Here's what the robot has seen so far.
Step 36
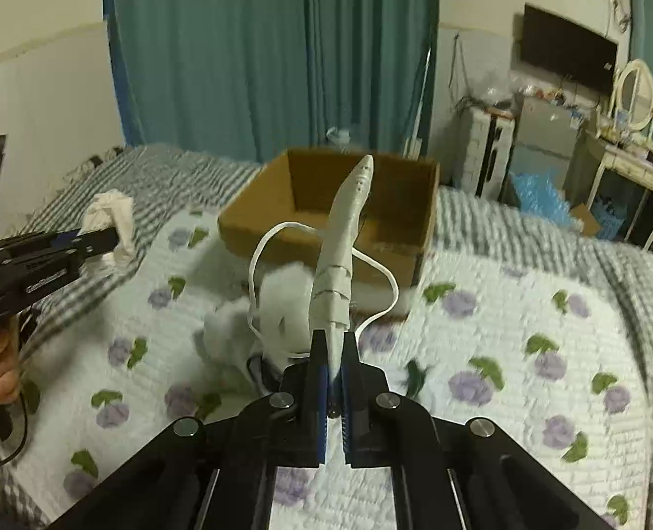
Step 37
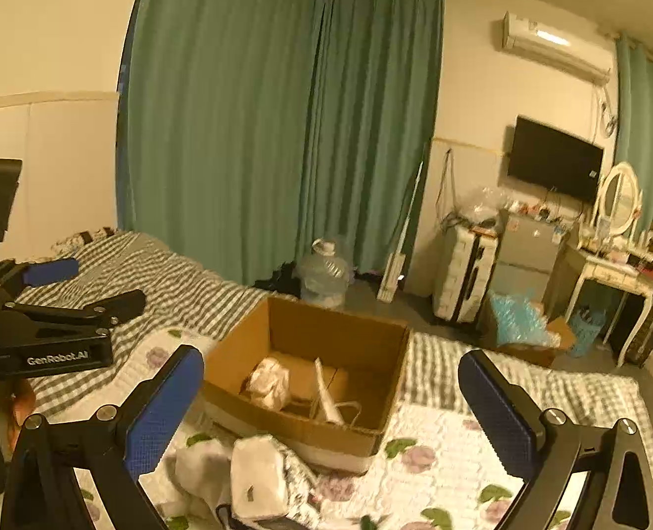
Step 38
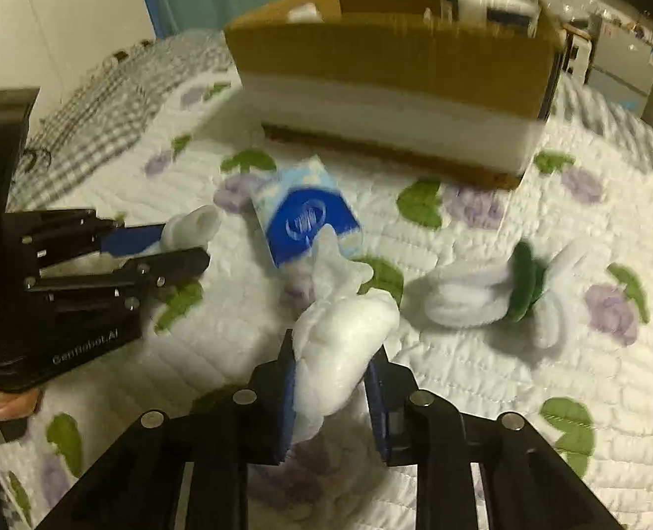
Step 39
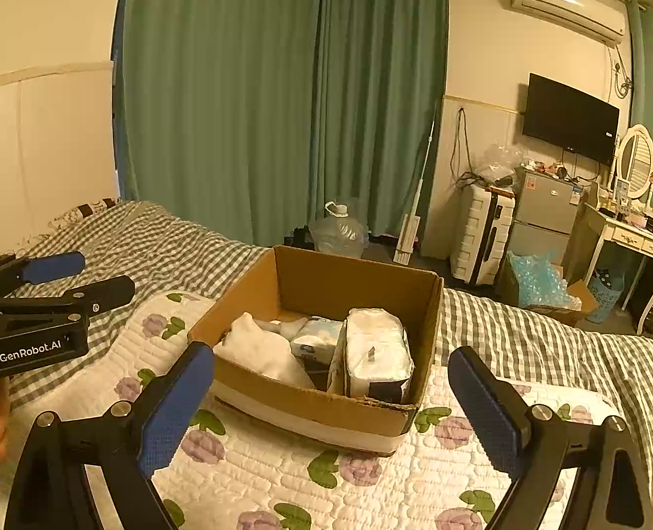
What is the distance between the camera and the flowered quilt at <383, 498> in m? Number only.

0.228

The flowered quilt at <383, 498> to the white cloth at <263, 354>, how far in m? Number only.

0.190

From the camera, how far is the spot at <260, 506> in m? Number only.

0.219

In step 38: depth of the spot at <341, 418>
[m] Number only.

0.119

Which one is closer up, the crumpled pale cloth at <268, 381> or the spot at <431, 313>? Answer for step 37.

crumpled pale cloth at <268, 381>

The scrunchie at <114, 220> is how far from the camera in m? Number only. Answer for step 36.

0.206

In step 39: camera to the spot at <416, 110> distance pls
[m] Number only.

1.865

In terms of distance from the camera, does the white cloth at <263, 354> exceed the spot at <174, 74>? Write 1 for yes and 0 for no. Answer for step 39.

0

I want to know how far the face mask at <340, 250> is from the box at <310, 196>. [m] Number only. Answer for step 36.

0.354

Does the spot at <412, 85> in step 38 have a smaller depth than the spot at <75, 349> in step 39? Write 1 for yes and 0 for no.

0

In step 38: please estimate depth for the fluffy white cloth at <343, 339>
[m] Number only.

0.102

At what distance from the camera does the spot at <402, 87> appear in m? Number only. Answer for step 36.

1.878

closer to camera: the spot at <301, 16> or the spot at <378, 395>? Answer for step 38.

spot at <378, 395>

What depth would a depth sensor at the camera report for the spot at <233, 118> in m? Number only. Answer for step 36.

1.419

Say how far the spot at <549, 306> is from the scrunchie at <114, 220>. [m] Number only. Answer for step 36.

0.499

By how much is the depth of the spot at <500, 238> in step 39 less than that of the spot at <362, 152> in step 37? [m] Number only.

0.597

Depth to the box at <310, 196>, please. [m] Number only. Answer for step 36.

0.474

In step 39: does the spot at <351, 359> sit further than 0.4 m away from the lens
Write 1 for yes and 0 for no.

0

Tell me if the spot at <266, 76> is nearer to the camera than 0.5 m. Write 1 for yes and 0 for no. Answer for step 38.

1

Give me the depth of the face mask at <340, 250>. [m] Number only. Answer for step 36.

0.137

